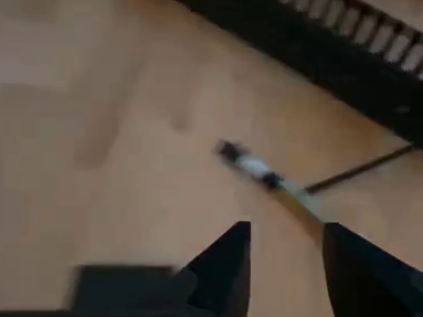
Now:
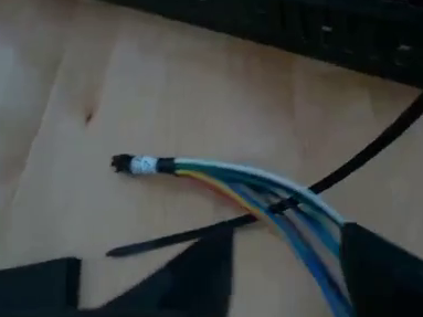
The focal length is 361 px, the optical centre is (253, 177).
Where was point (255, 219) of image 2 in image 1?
hidden
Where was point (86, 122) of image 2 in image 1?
[176, 129]
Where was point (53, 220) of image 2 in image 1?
[141, 222]
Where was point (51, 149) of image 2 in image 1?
[137, 147]
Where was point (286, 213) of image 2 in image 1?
hidden
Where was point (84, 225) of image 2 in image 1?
[176, 235]
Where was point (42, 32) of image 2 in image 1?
[125, 22]
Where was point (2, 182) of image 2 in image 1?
[79, 168]
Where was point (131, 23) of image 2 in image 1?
[224, 46]
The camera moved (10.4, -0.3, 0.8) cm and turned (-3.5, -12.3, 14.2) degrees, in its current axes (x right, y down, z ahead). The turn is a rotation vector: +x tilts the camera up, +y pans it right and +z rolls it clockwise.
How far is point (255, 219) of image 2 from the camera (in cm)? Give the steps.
Same point in image 1: hidden, so can't triangulate
Depth ≈ 18.3 cm
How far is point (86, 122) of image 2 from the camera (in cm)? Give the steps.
Same point in image 1: (176, 129)
Lens distortion: small
With the camera's turn undone = (176, 129) rotated by (3.5, 12.3, -14.2) degrees = (242, 119)
Parallax in x = 242 - 86 = 156 px
Pixels from centre = 242 - 253 = -11 px
Depth = (focal length * move right - pixels from centre * move ahead) / parallax = (361 * 10.4 - (-11) * 0.8) / 156 = (3754.4 - (-8.8)) / 156 = 3763.2 / 156 = 24.1 cm
